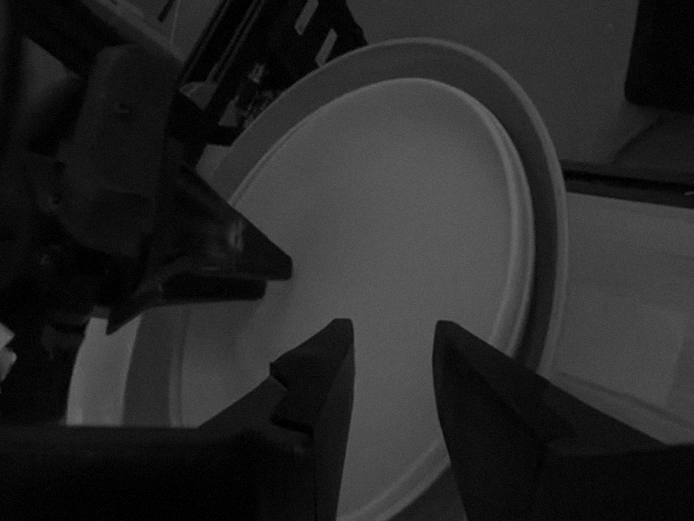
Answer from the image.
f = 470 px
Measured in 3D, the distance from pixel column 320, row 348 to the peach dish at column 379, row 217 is 15.1 cm.
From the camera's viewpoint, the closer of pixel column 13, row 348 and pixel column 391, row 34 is pixel column 13, row 348.
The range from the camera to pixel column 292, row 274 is 25.4 cm.
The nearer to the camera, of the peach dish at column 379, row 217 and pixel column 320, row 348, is pixel column 320, row 348.
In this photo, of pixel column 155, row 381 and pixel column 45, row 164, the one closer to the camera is pixel column 45, row 164.
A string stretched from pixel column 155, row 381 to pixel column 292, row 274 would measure 9.8 cm.
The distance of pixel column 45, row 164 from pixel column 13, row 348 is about 7.1 cm.
